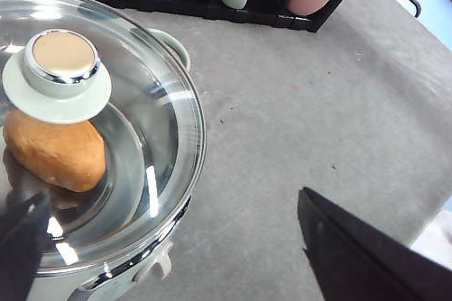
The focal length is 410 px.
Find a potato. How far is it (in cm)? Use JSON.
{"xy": [55, 149], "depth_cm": 32.1}
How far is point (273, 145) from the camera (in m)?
0.549
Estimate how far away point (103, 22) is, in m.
0.380
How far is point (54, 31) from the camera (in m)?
0.273
